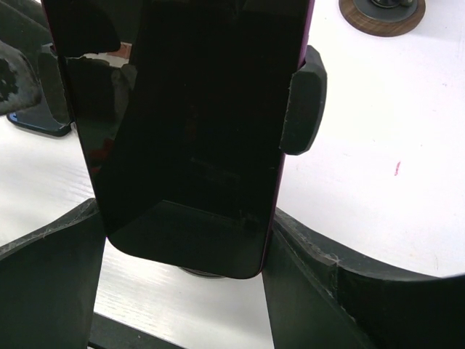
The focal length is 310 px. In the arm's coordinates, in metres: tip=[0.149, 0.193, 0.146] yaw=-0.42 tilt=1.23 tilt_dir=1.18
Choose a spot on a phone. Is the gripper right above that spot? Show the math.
Phone: at (180, 123)
Where the gripper would land: (182, 211)
Offset right in the picture ~ 0.005 m
Offset up in the picture ~ 0.012 m
Picture right, in the arm's axes = (cos(yaw), sin(yaw)) = (cos(-0.42), sin(-0.42)) = (0.913, -0.408)
Picture up, in the arm's axes = (-sin(yaw), cos(yaw)) = (0.408, 0.913)
Move = offset right * picture right + offset up * picture up = 0.005 * (0.913, -0.408) + 0.012 * (0.408, 0.913) = (0.009, 0.009) m
New position = tip + move = (0.149, 0.193) + (0.009, 0.009) = (0.158, 0.202) m
Distance to move = sqrt(0.009**2 + 0.009**2) = 0.013 m
Lined up (within 0.02 m)? 0.013 < 0.02, so yes
